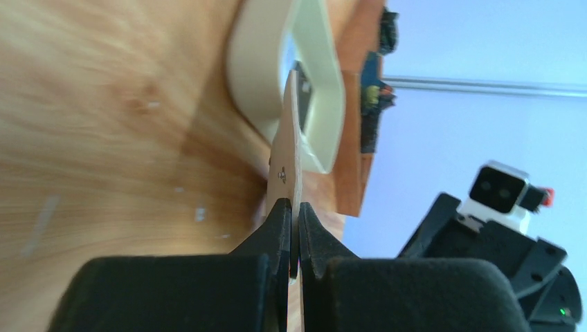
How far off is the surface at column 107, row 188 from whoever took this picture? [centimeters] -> The camera is separated from the surface at column 107, row 188 by 13.0 cm.
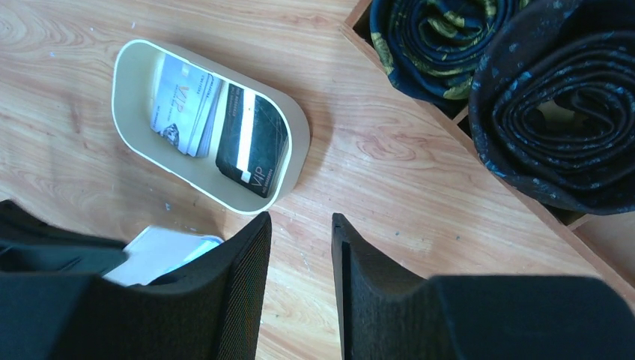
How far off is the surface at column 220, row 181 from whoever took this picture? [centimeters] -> The camera is separated from the surface at column 220, row 181 by 30.0 cm.
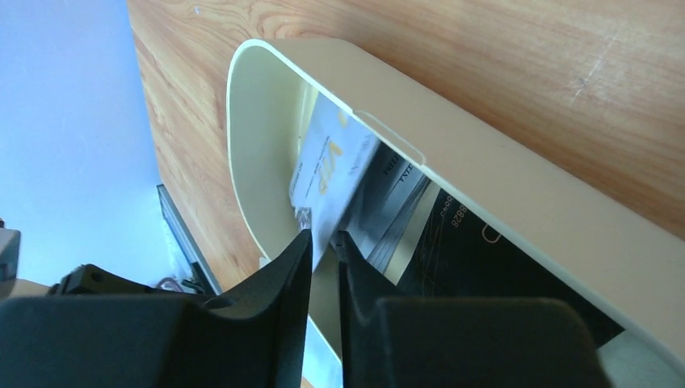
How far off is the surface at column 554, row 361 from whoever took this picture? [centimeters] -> The camera is separated from the surface at column 554, row 361 by 3.0 cm.
